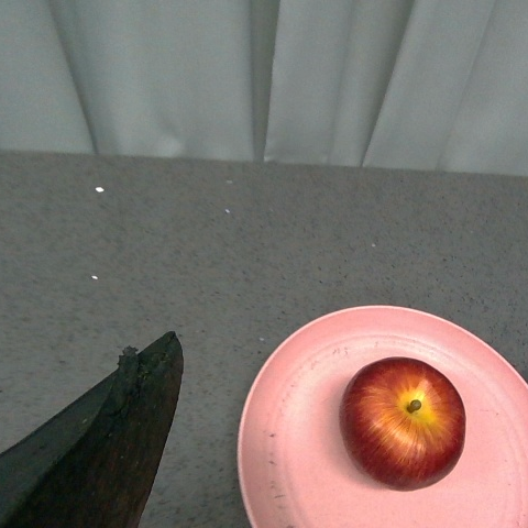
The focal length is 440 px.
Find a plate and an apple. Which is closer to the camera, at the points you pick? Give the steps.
Plate: pixel (300, 479), depth ~ 29.0 cm
Apple: pixel (403, 411), depth ~ 25.8 cm
Compare the depths: 25.8 < 29.0
Answer: apple
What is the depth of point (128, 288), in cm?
38.7
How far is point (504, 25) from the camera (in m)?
0.453
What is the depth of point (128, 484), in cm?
7.8
